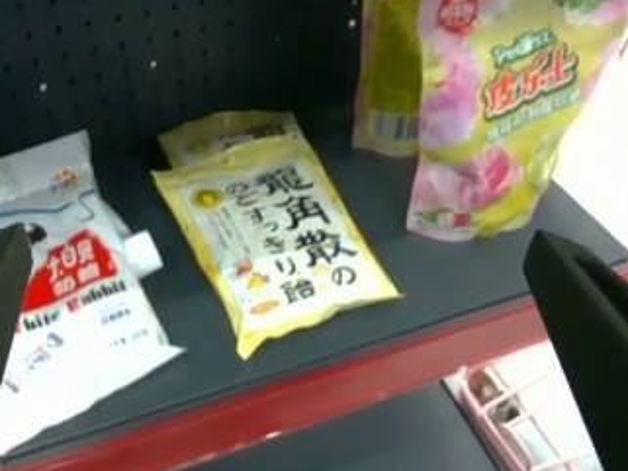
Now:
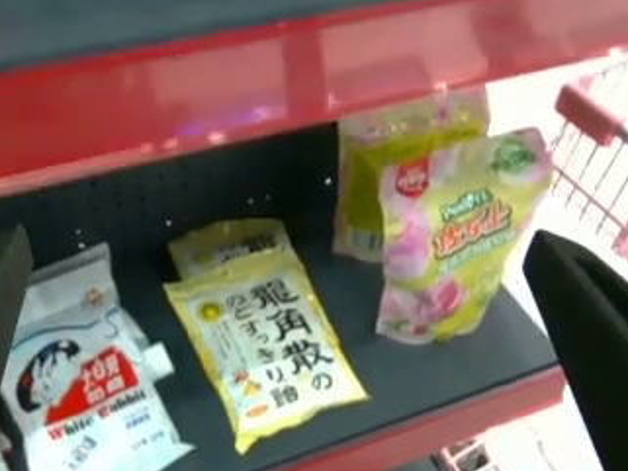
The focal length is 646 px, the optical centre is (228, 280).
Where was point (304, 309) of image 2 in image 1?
[320, 197]
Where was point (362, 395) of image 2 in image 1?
[393, 293]
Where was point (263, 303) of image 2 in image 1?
[270, 190]
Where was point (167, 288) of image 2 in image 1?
[155, 175]
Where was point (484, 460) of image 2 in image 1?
[516, 412]
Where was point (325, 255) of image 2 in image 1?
[343, 149]
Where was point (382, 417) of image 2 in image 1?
[417, 320]
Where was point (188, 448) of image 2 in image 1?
[177, 351]
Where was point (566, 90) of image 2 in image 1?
out of view
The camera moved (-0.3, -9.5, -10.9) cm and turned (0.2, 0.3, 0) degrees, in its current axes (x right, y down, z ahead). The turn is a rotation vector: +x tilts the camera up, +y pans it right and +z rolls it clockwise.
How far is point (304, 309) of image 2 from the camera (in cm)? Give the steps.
In image 1: (320, 197)
Lens distortion: small
Without the rotation = (320, 197) rotated by (-0.2, -0.3, 0) degrees = (317, 199)
Parallax in y = 199 - 309 = -110 px
Pixels from centre = 199 - 280 = -81 px
Depth = (focal length * move down - pixels from centre * move ahead) / parallax = (646 * (-9.5) - (-81) * (-10.9)) / (-110) = (-6137 - 882.9) / (-110) = -7019.9 / (-110) = 63.8 cm
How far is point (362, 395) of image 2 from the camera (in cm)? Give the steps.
In image 1: (393, 293)
Lens distortion: small
Without the rotation = (393, 293) rotated by (-0.2, -0.3, 0) degrees = (389, 295)
Parallax in y = 295 - 395 = -100 px
Pixels from centre = 295 - 280 = 15 px
Depth = (focal length * move down - pixels from centre * move ahead) / parallax = (646 * (-9.5) - 15 * (-10.9)) / (-100) = (-6137 - (-163.5)) / (-100) = -5973.5 / (-100) = 59.7 cm
